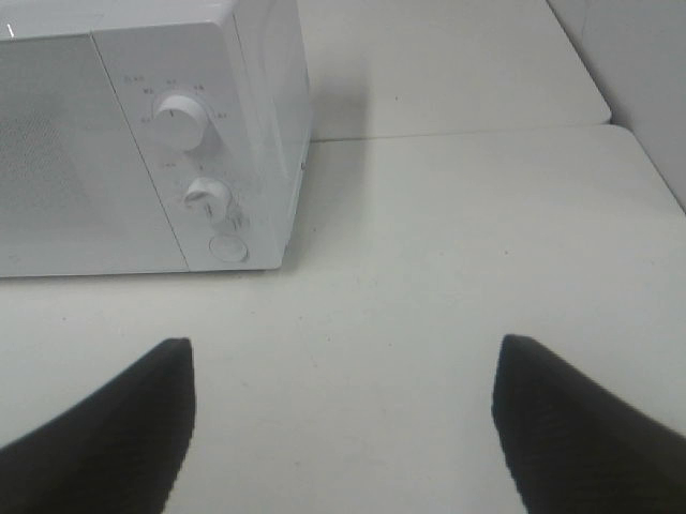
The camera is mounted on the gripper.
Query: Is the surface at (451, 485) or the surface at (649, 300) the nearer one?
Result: surface at (451, 485)
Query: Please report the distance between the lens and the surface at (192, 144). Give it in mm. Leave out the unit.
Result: 406
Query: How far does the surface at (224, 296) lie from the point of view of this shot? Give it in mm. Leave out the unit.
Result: 522
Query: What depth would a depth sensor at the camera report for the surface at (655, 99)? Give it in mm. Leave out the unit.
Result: 604
